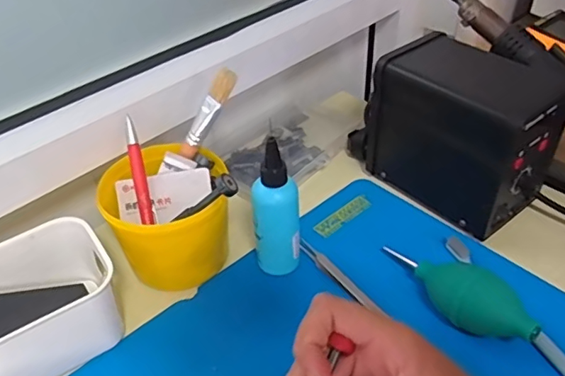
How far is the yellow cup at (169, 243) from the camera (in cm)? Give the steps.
Opposite edges: (162, 144), (162, 290)
Actual size ≈ 13.1 cm
Size in pixels = 290 - 144 = 146 px
Focal length ≈ 530 px
Distance = focal length * actual size / size in pixels = 530 * 13.1 / 146 = 47.6 cm
